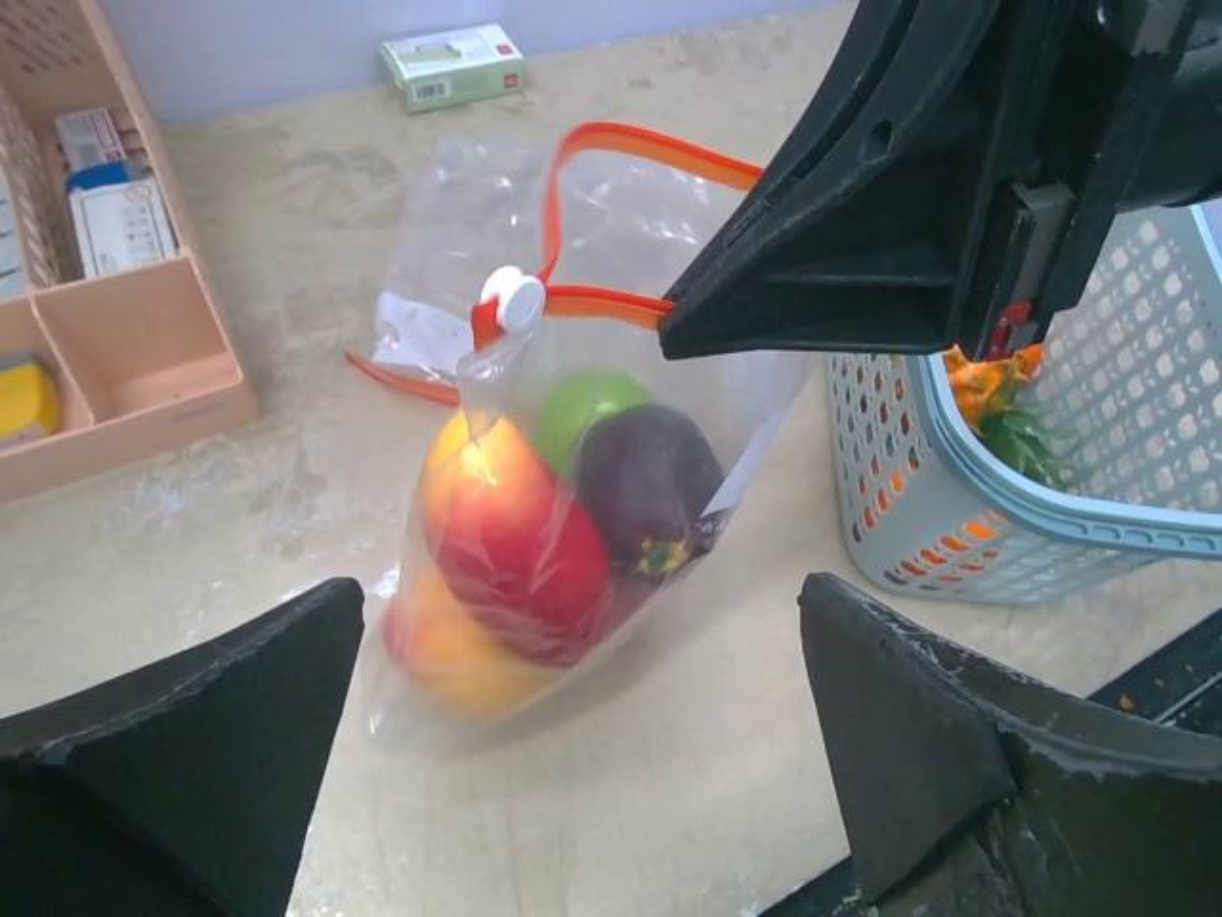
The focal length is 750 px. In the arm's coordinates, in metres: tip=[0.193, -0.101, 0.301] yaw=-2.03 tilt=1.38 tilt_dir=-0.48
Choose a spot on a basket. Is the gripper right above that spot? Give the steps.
Basket: at (944, 524)
Going straight down, the gripper lands at: (537, 791)
Gap right in the picture ≈ 0.198 m
Gap up in the picture ≈ 0.116 m
Picture right, in the arm's axes = (cos(yaw), sin(yaw)) = (cos(-2.03), sin(-2.03)) = (-0.443, -0.896)
Picture up, in the arm's axes = (-sin(yaw), cos(yaw)) = (0.896, -0.443)
Move = gap right × picture right + gap up × picture up = 0.198 × (-0.443, -0.896) + 0.116 × (0.896, -0.443) = (0.016, -0.229) m
Target = tip + move = (0.193, -0.101) + (0.016, -0.229) = (0.209, -0.330) m
Length of the move = √(0.016² + (-0.229)²) = 0.230 m
Lined up (within 0.02 m)? 0.230 ≥ 0.02, so no
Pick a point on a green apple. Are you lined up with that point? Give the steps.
Green apple: at (587, 396)
Going straight down, the gripper lands at: (537, 791)
Gap right in the picture ≈ 0.004 m
Gap up in the picture ≈ 0.085 m
Picture right, in the arm's axes = (cos(yaw), sin(yaw)) = (cos(-2.03), sin(-2.03)) = (-0.443, -0.896)
Picture up, in the arm's axes = (-sin(yaw), cos(yaw)) = (0.896, -0.443)
Move = gap right × picture right + gap up × picture up = 0.004 × (-0.443, -0.896) + 0.085 × (0.896, -0.443) = (0.074, -0.041) m
Target = tip + move = (0.193, -0.101) + (0.074, -0.041) = (0.267, -0.142) m
Length of the move = √(0.074² + (-0.041)²) = 0.085 m
Lined up (within 0.02 m)? 0.085 ≥ 0.02, so no
